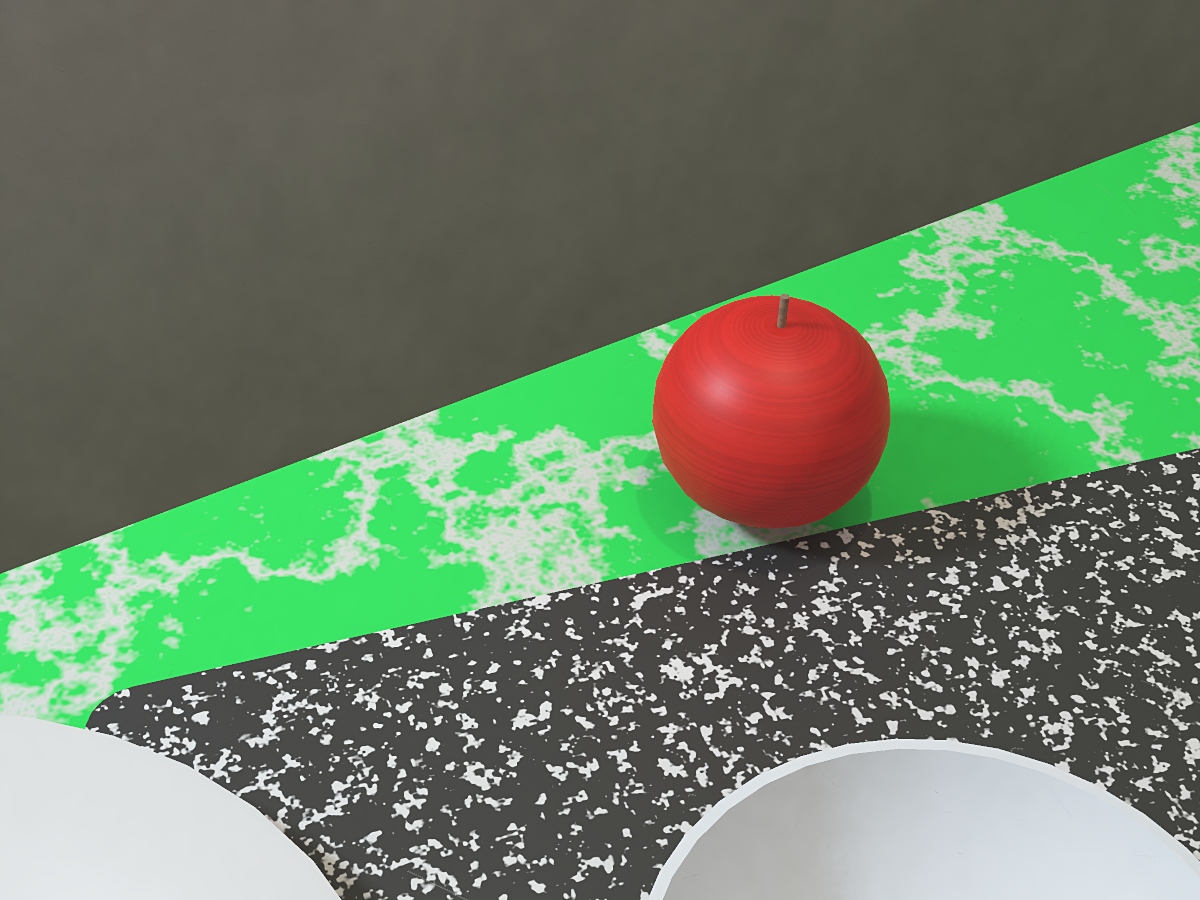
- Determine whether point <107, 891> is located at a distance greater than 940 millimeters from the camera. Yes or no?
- no
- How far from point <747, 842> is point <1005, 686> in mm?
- 111 millimeters
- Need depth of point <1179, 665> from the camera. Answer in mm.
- 501 millimeters
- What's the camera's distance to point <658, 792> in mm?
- 463 millimeters
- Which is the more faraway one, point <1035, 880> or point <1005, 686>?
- point <1005, 686>
